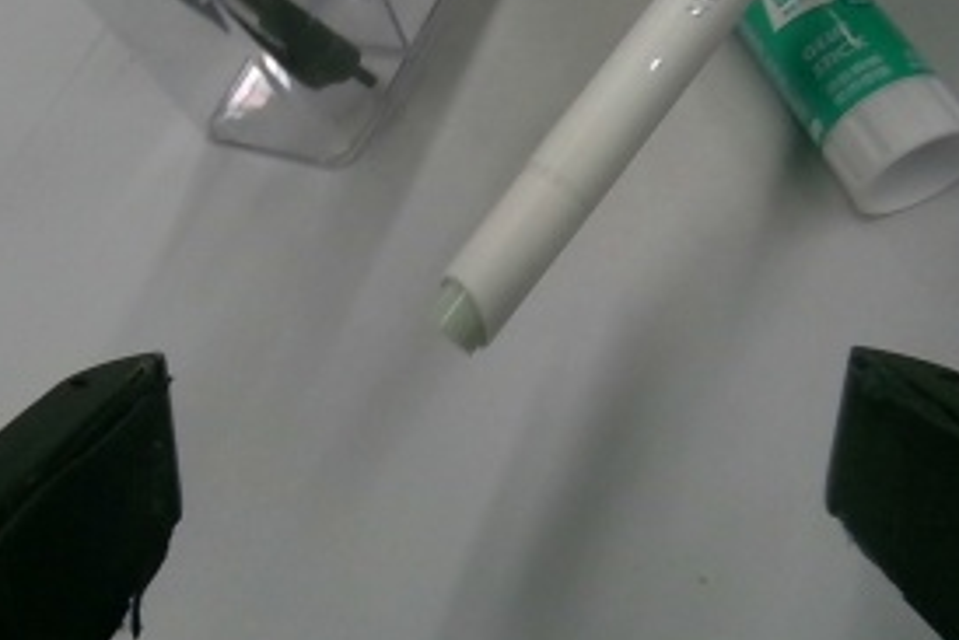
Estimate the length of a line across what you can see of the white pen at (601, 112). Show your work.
Physical size ≈ 1.2 cm
Edges: (580, 96), (641, 143)
Apparent size = sqrt((641 - 580)^2 + (143 - 96)^2) = 77 px
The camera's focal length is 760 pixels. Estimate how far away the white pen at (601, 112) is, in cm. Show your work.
Depth = focal length * physical size / apparent size = 760 * 1.2 / 77 = 11.8 cm
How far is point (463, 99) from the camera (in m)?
0.215
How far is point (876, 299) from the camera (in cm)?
15.7
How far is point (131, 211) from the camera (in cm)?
23.9
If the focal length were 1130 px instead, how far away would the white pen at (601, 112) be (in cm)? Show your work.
Depth = focal length * physical size / apparent size = 1130 * 1.2 / 77 = 17.6 cm
